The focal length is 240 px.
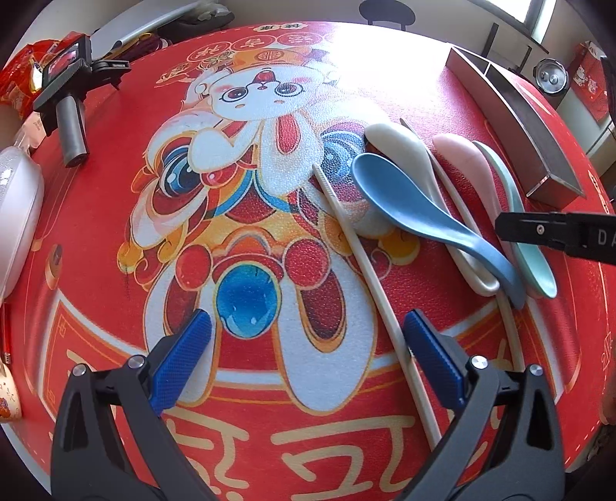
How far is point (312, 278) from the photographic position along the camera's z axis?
0.406 ft

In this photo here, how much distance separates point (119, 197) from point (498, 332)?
29.6 centimetres

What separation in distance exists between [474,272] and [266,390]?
0.130 meters

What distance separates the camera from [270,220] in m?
0.137

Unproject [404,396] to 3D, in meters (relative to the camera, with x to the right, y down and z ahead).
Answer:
(0.050, 0.078, 0.099)

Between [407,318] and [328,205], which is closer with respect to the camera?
[407,318]

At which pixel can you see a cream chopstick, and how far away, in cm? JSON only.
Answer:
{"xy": [370, 270], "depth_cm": 12.5}

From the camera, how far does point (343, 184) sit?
0.147 metres

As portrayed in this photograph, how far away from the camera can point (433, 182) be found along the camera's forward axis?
0.135 m

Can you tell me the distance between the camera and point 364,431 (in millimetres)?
92

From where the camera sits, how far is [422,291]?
0.120 m

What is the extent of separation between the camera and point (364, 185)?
0.122m

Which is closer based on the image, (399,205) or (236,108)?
(399,205)

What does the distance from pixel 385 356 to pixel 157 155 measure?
222 mm

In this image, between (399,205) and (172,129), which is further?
(172,129)

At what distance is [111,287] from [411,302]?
7.52 inches

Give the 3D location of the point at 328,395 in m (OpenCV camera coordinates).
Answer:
(0.010, 0.073, 0.101)

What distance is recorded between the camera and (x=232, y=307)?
118mm
